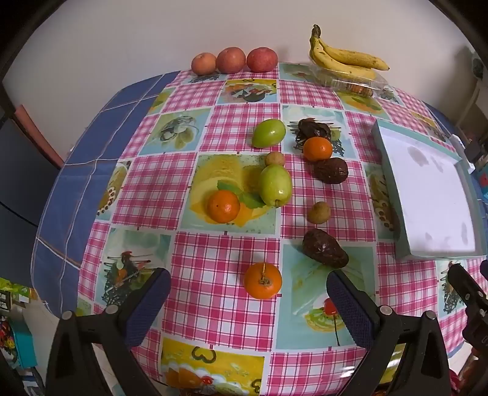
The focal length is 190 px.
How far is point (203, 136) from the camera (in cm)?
27.7
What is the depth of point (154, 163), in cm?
26.3
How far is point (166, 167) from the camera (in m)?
0.257
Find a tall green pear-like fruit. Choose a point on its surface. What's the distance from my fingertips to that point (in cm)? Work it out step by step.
Where the fingertips would meet: pixel (246, 263), depth ≈ 13.1 cm
Tall green pear-like fruit: pixel (275, 185), depth ≈ 19.0 cm
Ahead = object depth − fingertip depth = 19.0 − 13.1 = 5.9 cm
Right of the fingertips ≈ 2.9 cm
Down from the fingertips ≈ -6.5 cm
Straight-line distance = √(ahead² + right² + down²) = √(5.9² + 2.9² + (-6.5)²) = 9.2 cm
